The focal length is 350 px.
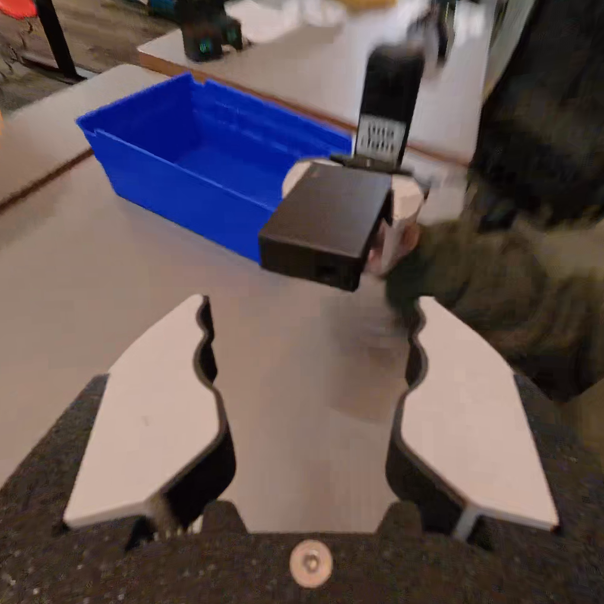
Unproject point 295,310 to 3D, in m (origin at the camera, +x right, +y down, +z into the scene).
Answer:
(-0.007, 0.012, 0.426)

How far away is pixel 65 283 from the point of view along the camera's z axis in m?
0.409

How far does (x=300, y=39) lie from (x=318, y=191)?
1.018 meters

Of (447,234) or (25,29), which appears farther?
(25,29)

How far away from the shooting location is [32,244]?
1.441 ft

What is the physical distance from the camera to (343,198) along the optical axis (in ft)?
0.641

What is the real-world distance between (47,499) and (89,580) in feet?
0.064

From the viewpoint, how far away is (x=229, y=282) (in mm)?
442

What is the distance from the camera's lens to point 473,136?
0.768 m

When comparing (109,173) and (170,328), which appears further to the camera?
(109,173)

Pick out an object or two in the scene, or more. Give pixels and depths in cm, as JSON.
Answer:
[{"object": "blue bin", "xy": [186, 148], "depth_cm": 61.0}, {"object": "green sleeve", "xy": [527, 292], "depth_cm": 36.2}]

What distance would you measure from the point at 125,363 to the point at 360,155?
11.97 inches

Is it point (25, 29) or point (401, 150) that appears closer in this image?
point (401, 150)

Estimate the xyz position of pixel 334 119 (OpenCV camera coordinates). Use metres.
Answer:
(0.068, -0.372, 0.740)

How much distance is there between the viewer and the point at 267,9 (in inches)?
43.83

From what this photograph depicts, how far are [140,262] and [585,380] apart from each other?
1.720 feet

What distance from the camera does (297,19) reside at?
1.088 m

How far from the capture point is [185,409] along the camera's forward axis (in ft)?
0.254
